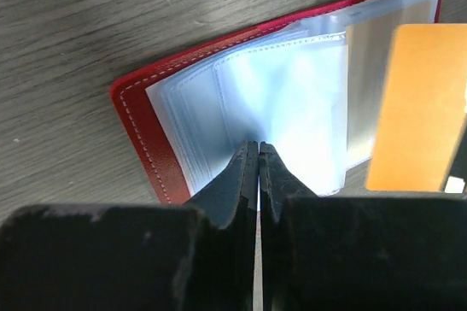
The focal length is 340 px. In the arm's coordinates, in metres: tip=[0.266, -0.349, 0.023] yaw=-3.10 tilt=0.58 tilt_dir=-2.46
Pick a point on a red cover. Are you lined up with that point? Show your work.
Red cover: at (128, 90)
Where the gripper would land: (248, 138)
Gap right in the image ≈ -0.046 m
Gap up in the image ≈ 0.038 m
Image right, in the arm's axes = (cos(yaw), sin(yaw)) = (cos(-3.10), sin(-3.10)) = (-0.999, -0.042)
Image up, in the arm's axes = (-sin(yaw), cos(yaw)) = (0.042, -0.999)
Move = gap right · image right + gap up · image up = -0.046 · (-0.999, -0.042) + 0.038 · (0.042, -0.999) = (0.048, -0.036) m
New position = tip + move = (0.266, -0.349) + (0.048, -0.036) = (0.314, -0.385) m
Length of the move = √(0.048² + (-0.036)²) = 0.060 m
Lined up (within 0.02 m)? 0.060 ≥ 0.02, so no
